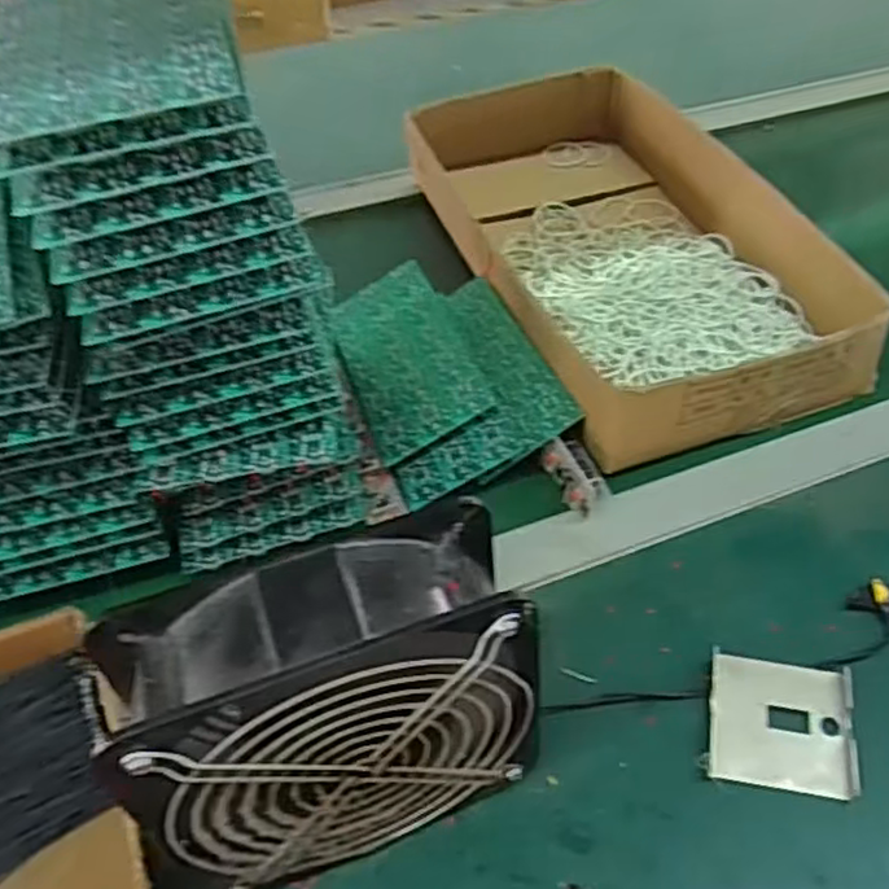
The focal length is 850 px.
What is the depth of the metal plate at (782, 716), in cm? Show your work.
Opposite edges: (708, 725), (854, 725)
Actual span ≈ 7.1 cm
Apparent span = 854 − 708 = 146 px
Distance = focal length × actual span ÷ apparent span = 850 × 7.1 ÷ 146 = 41.3 cm
